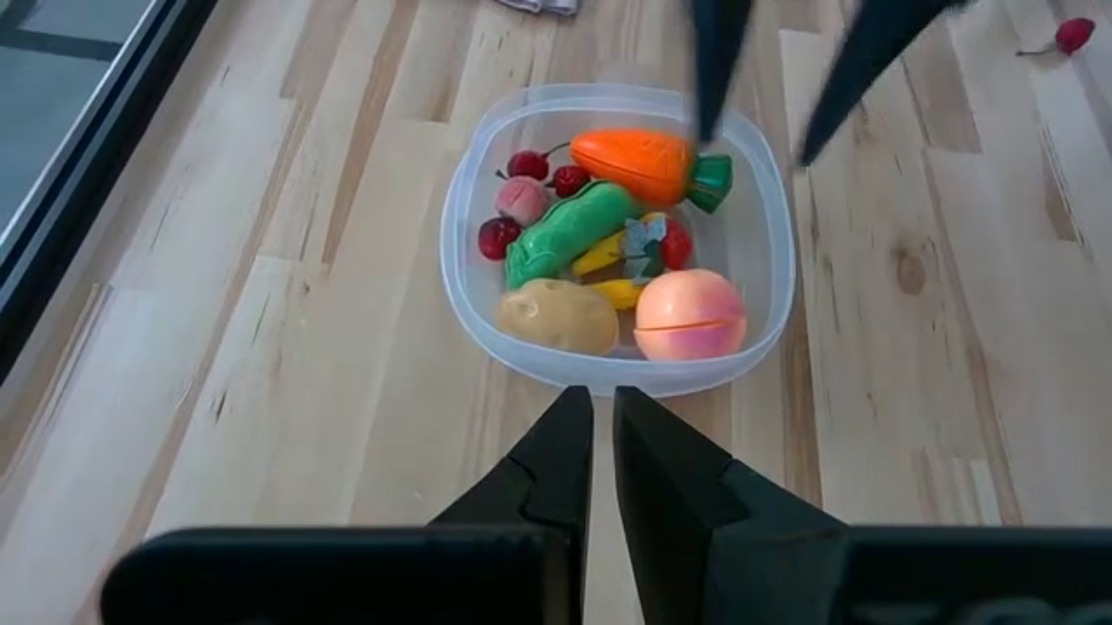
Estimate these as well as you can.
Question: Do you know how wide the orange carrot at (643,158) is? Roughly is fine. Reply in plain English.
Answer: The orange carrot at (643,158) measures 4 centimeters across.

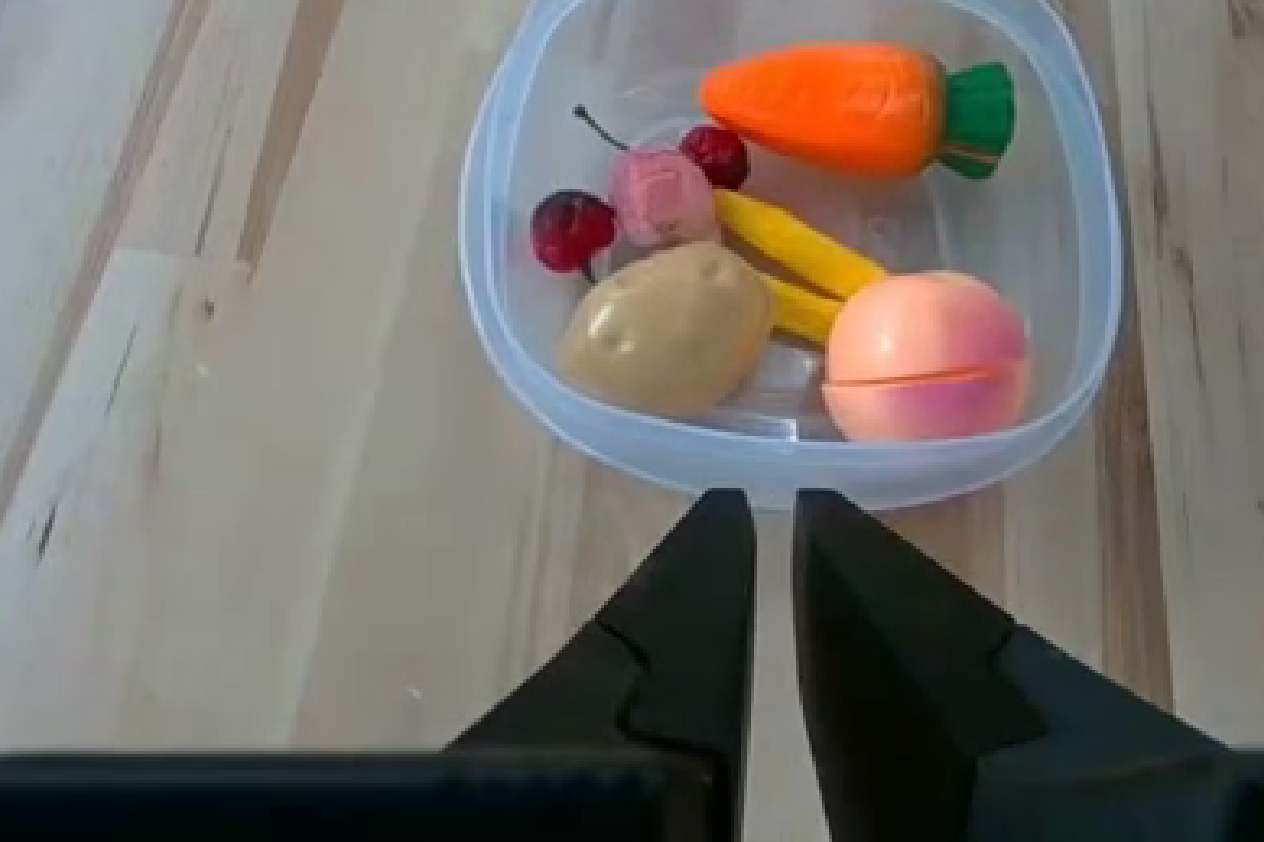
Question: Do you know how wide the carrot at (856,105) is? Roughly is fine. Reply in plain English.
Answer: The carrot at (856,105) measures 4 centimeters across.

